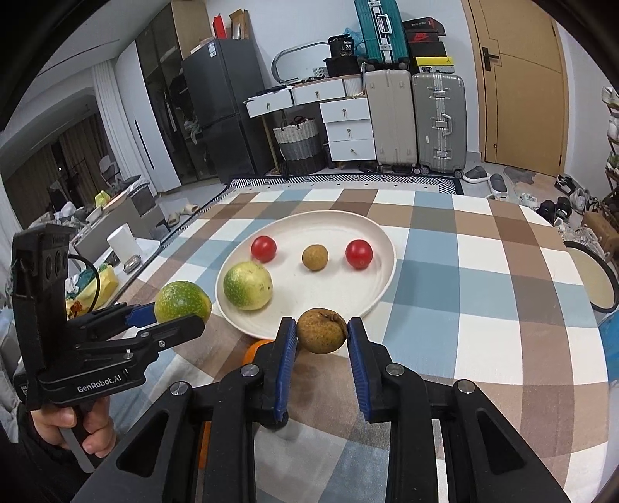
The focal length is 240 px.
Question: What's the spatial distance between the surface at [377, 273] and the surface at [355, 141]? Give it in m. Tell me briefly.
Answer: Just about 1.75 m.

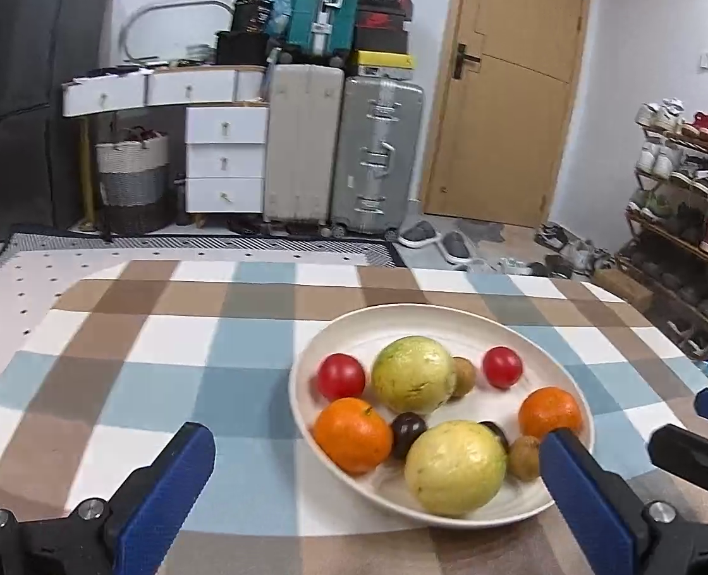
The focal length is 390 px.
Question: What's the spatial distance between the surface at [447, 176] and the surface at [201, 108]? Give it in m. Tell me briefly.
Answer: Just about 1.76 m.

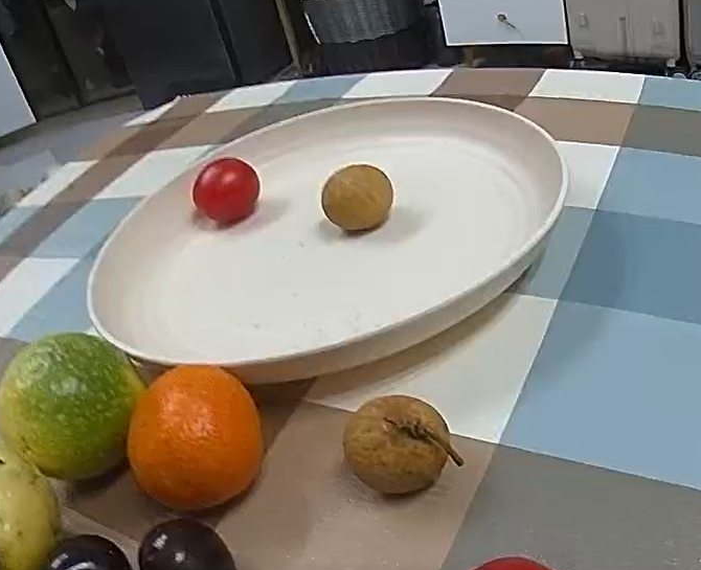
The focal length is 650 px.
Question: What's the spatial distance between the surface at [251, 536] and the surface at [275, 30]? Give it in m. Tell me briefly.
Answer: Just about 2.45 m.

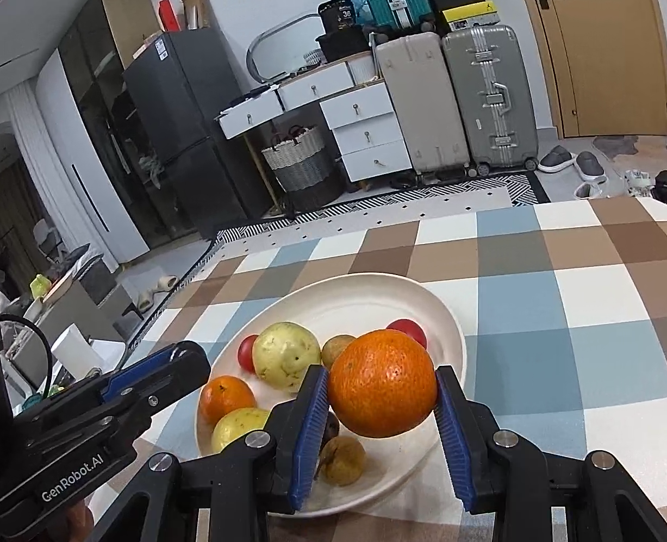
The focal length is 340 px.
Question: What's the spatial distance between the surface at [462, 159] and the surface at [211, 293]? Give it in m. Tell me briefly.
Answer: Just about 1.59 m.

